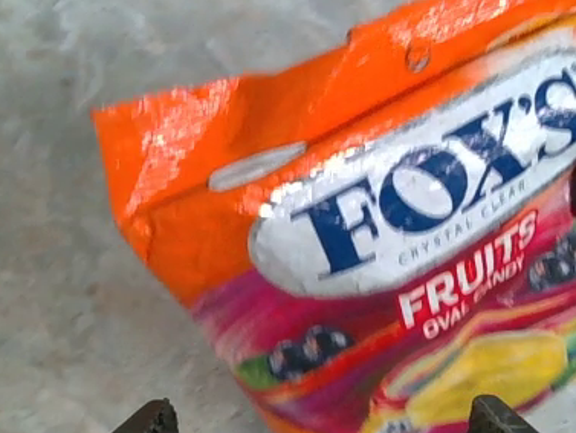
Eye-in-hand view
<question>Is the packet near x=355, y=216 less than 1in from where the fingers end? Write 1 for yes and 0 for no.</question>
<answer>0</answer>
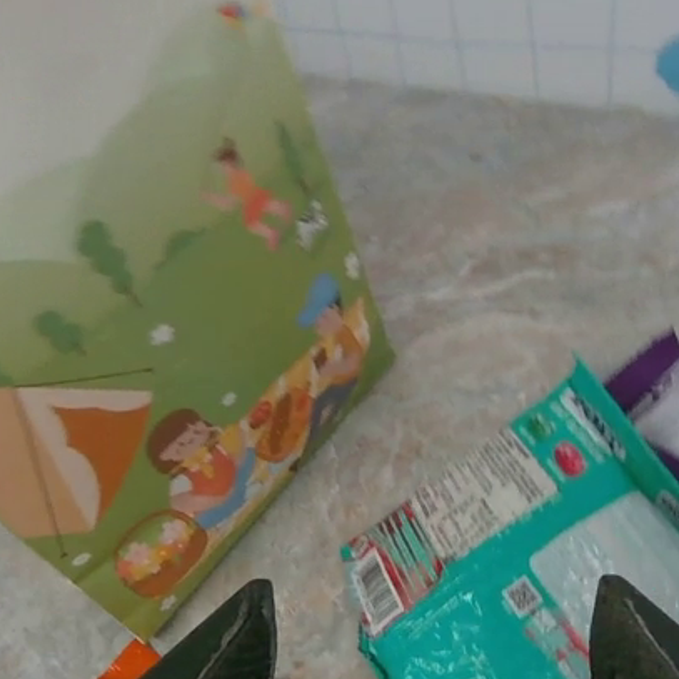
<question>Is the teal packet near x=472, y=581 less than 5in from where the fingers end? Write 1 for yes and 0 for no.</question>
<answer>0</answer>
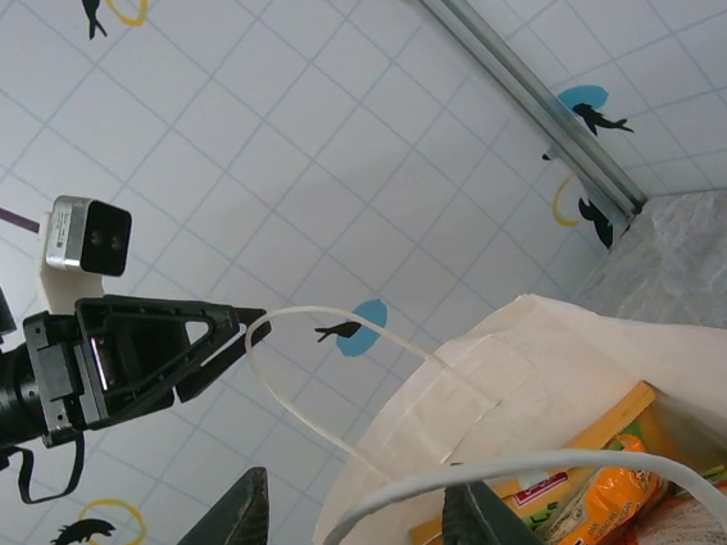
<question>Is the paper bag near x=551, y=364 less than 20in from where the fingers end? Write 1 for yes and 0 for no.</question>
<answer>1</answer>
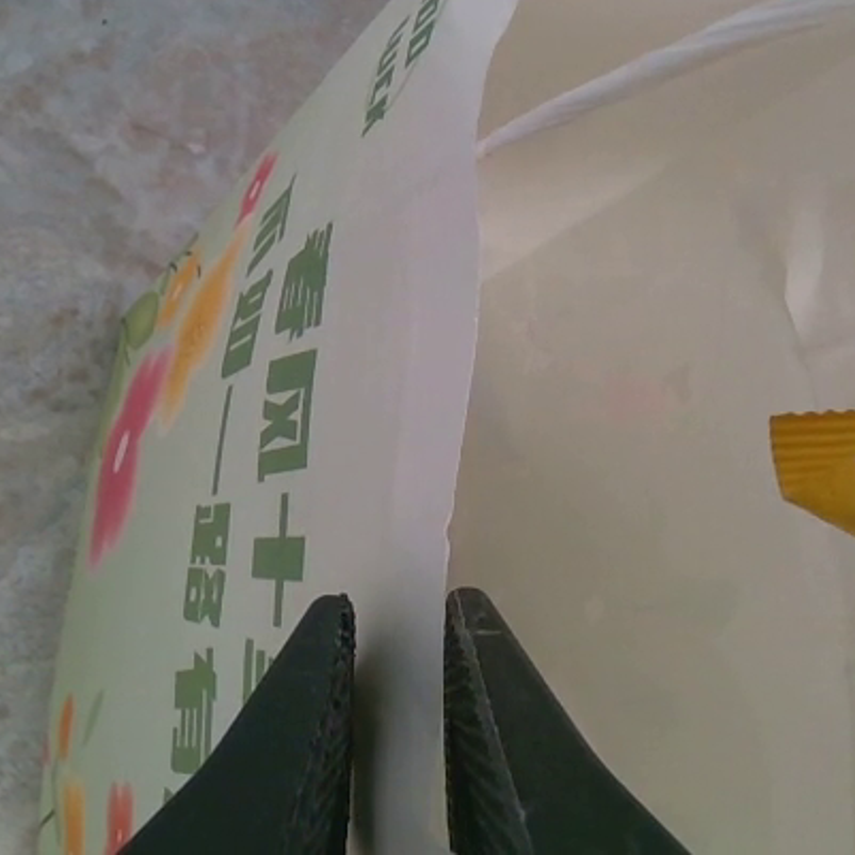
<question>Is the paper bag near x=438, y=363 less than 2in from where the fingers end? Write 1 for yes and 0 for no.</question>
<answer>1</answer>
